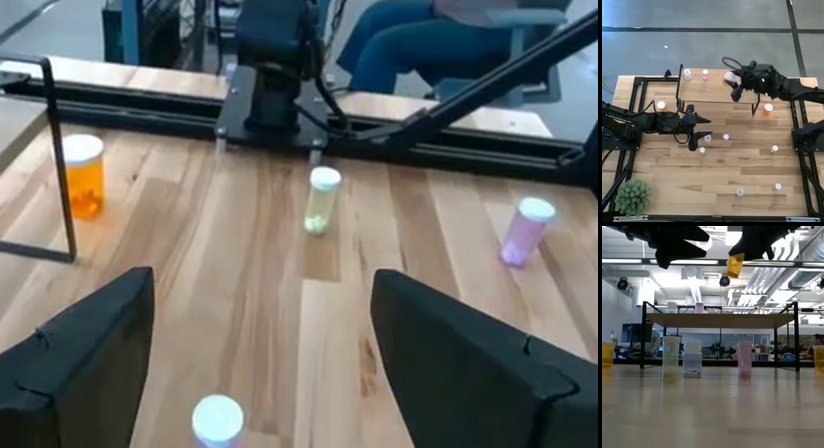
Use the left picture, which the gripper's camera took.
Query: How far must the arm move sideways so the gripper is aligned with the pink bottle at (215,440)? Tell me briefly.
Result: Estimate: 1.6 centimeters to the left.
Query: Compute the up-down displacement of the pink bottle at (215,440) from the gripper's pointing axis in the tool frame. Tell me briefly.
Result: Roughly 14.5 centimeters down.
Query: Would the pink bottle at (215,440) remain out ahead of the end effector after it moves 6.1 centimeters forward? (yes/no)
Result: yes
